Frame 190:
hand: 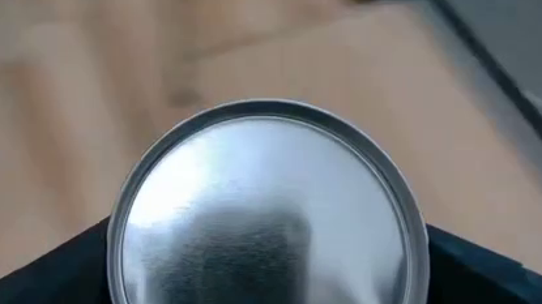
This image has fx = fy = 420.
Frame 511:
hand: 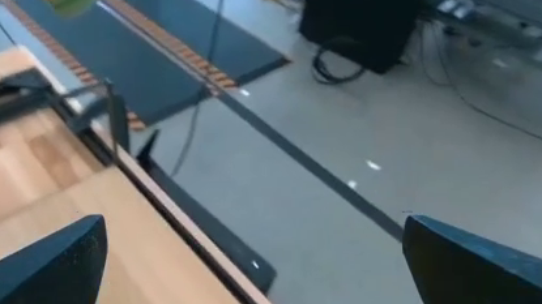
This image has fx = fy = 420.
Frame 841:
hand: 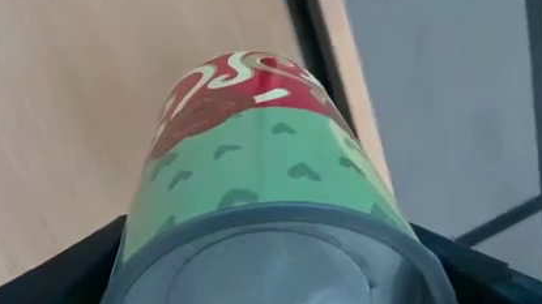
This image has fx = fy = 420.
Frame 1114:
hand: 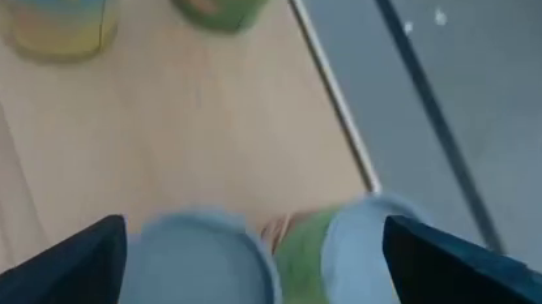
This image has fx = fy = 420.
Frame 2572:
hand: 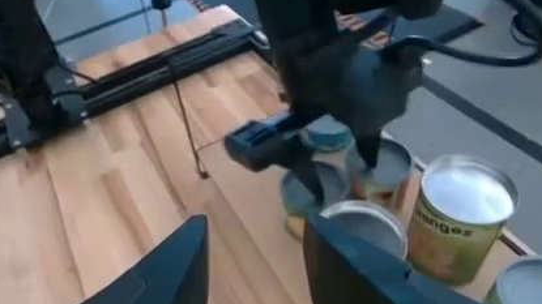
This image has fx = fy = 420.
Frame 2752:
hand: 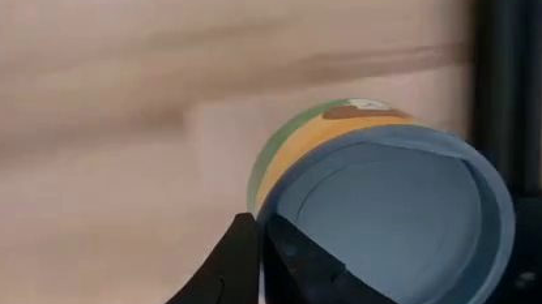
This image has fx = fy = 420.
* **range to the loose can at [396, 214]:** 12.9 centimeters
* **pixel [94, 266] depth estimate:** 20.6 centimeters
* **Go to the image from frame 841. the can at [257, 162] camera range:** 7.0 centimeters
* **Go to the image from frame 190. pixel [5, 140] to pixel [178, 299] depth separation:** 21.5 centimeters
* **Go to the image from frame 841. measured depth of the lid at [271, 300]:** 7.9 centimeters
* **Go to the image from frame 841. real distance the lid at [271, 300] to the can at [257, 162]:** 2.7 centimeters
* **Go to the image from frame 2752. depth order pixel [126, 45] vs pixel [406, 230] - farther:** pixel [126, 45]
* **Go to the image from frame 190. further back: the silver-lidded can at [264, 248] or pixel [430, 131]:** pixel [430, 131]
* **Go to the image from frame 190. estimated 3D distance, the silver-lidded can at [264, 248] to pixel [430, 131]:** 25.2 centimeters
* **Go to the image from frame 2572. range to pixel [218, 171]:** 54.7 centimeters
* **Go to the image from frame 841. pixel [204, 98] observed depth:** 9.8 centimeters
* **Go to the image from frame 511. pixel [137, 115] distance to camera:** 189.8 centimeters
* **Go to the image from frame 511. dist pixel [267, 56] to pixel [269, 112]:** 49.4 centimeters
